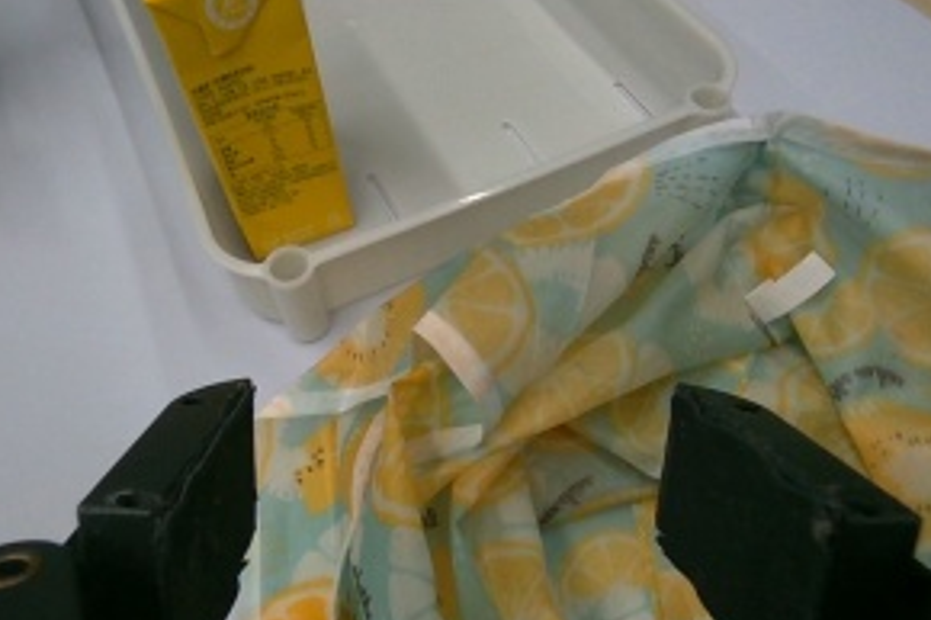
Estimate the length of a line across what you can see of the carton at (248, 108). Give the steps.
Physical size: about 4.0 cm
Opposite edges: (200, 128), (318, 80)
Size in pixels = sqrt((318 - 200)^2 + (128 - 80)^2) = 127 px
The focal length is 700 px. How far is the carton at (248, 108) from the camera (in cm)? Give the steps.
Depth = focal length * physical size / size in pixels = 700 * 4.0 / 127 = 22.0 cm
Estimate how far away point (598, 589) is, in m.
0.205
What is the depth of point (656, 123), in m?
0.246
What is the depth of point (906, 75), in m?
0.299
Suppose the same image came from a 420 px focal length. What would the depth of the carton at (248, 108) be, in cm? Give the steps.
Depth = focal length * physical size / size in pixels = 420 * 4.0 / 127 = 13.2 cm
